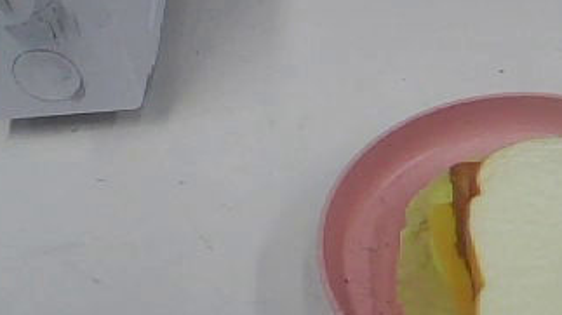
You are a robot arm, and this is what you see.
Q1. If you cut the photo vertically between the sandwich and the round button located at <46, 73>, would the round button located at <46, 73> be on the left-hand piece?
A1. Yes

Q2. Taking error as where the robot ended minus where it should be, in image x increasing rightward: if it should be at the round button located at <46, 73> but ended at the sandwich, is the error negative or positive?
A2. Positive

